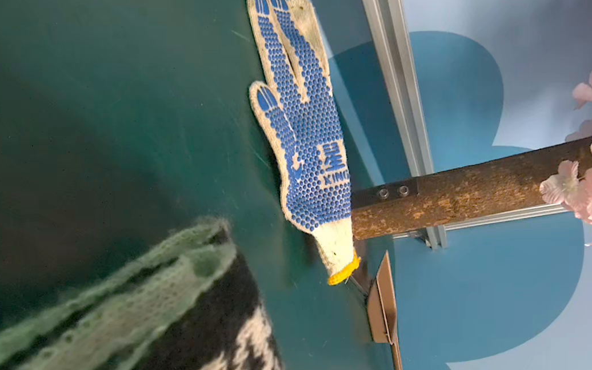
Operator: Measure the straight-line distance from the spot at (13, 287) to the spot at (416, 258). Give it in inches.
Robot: 28.1
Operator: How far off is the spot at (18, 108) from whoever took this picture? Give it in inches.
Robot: 4.4
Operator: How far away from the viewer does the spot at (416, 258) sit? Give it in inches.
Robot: 28.9
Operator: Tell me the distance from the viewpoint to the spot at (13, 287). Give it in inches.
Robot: 3.9
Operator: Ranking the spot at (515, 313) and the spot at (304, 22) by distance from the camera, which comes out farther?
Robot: spot at (515, 313)
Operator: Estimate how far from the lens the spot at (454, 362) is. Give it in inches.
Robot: 24.9
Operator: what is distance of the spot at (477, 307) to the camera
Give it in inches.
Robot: 26.0
